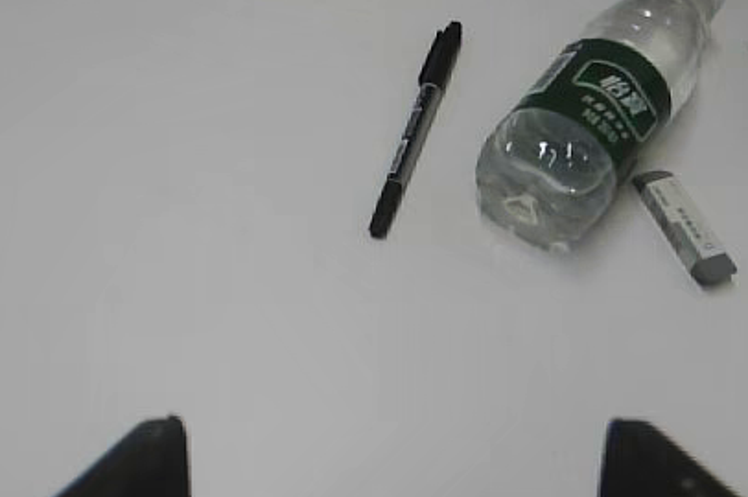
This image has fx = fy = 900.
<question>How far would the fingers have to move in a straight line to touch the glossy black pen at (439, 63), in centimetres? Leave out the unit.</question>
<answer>36.1</answer>
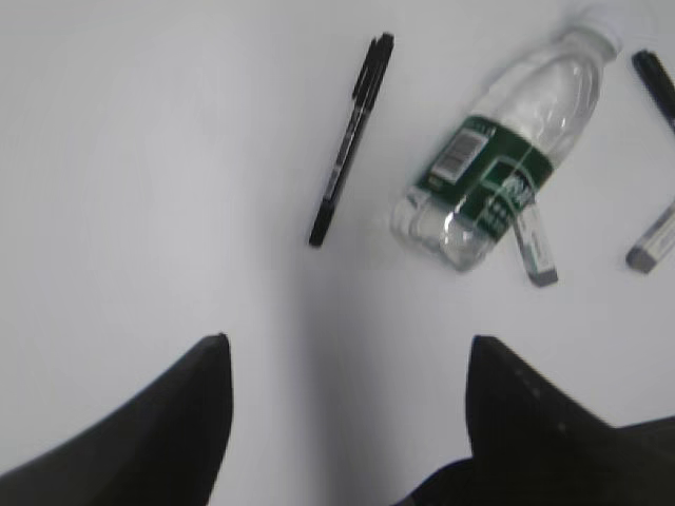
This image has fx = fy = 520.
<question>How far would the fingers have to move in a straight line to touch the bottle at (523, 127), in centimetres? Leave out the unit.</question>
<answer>20.0</answer>
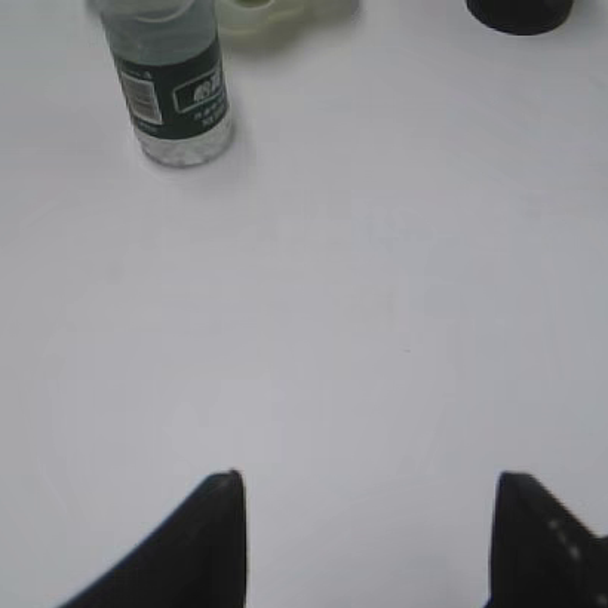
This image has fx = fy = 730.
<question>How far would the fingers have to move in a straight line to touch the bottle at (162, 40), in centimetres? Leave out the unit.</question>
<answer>31.8</answer>
